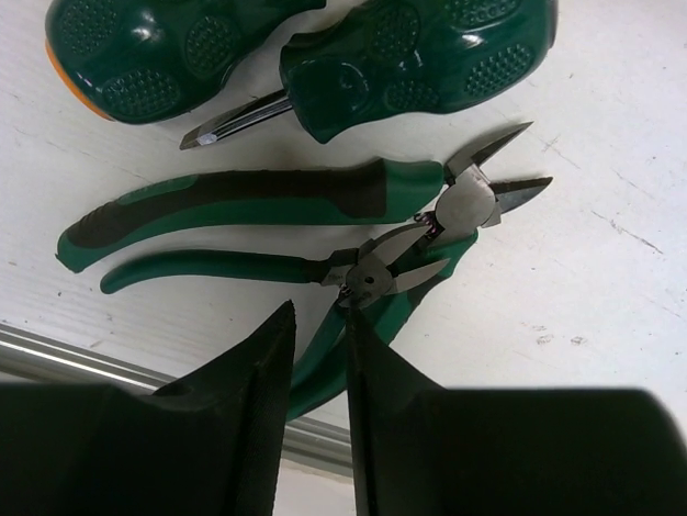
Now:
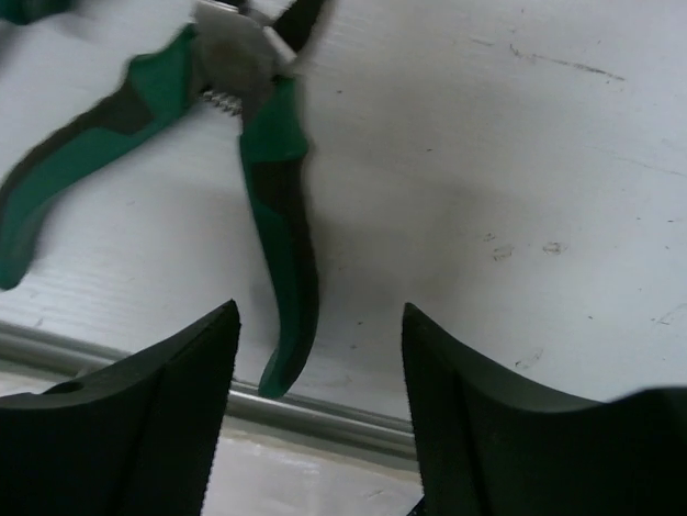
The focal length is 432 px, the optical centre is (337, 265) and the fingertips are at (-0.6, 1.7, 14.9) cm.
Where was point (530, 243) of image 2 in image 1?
[564, 335]
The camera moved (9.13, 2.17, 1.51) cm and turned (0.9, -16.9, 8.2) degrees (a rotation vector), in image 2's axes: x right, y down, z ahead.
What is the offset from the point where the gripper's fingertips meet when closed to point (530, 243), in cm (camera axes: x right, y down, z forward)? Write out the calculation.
Match in image 1: (564, 335)
Lens distortion: small
With the camera's turn undone = (564, 335) rotated by (-0.9, 16.9, -8.2) degrees = (775, 308)
Disparity in x = 775 - 530 = 245 px
Pixels from centre = 775 - 337 = 438 px
Depth = (focal length × move right - pixels from centre × move ahead) / disparity = (432 × 9.13 - 438 × 1.51) / 245 = (3944.16 - 661.38) / 245 = 3282.78 / 245 = 13.4 cm
Right of the camera = (x - centre x) × depth / focal length = (530 - 337) × 13.4 / 432 = 6.0 cm
Down from the camera = (y - centre y) × depth / focal length = (243 - 265) × 13.4 / 432 = -0.7 cm
Offset = (right, down, depth) - fingertips = (6.0, -0.7, 13.4) - (-0.6, 1.7, 14.9) = (6.6, -2.4, -1.5) cm
If I closed now, would that point be between the fingertips? no
